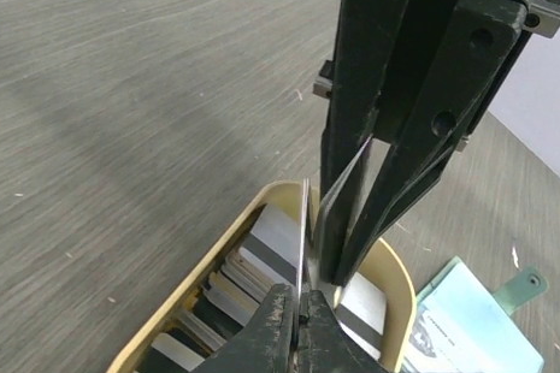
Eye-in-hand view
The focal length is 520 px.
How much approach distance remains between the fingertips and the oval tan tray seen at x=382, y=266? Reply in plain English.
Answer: 91 mm along the approach axis.
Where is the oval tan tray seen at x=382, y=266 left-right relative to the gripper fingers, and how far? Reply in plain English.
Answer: Estimate: 47 mm right.
